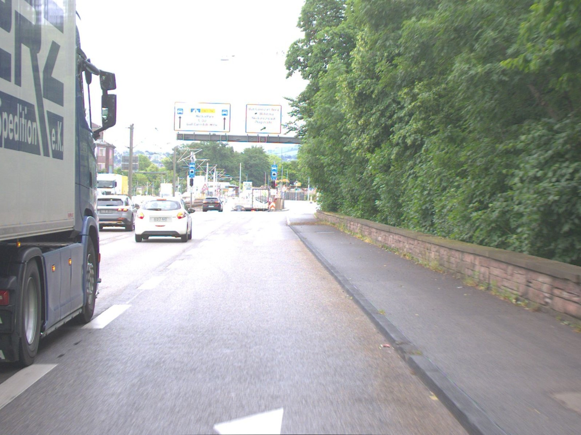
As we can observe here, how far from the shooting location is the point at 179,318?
15305 mm

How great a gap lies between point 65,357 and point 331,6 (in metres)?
51.2

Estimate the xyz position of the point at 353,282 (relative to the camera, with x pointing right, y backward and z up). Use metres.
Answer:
(1.05, -20.56, -1.07)

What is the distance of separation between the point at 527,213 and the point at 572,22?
6.32 meters

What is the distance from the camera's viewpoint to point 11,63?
30.6 feet

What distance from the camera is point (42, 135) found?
1061cm

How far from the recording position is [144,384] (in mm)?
10047

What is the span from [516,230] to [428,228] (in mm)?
8189

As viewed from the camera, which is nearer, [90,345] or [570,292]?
[90,345]

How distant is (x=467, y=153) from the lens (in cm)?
2535

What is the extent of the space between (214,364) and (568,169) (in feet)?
27.6

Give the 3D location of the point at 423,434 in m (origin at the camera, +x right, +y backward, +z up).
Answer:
(0.86, -8.03, -1.39)

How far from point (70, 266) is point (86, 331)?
5.29 ft

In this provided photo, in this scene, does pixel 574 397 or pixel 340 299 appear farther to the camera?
pixel 340 299

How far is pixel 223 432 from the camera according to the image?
797cm

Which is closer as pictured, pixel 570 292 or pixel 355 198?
pixel 570 292

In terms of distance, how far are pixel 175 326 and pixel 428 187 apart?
1612cm

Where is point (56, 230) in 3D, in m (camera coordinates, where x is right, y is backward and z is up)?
(-2.14, -11.35, -0.12)

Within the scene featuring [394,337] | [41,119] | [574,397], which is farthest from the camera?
[394,337]

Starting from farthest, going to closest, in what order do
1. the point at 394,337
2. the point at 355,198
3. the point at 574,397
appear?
the point at 355,198
the point at 394,337
the point at 574,397

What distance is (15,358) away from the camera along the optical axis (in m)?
9.84

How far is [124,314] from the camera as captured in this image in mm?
15630

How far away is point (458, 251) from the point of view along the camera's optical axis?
22.8 m
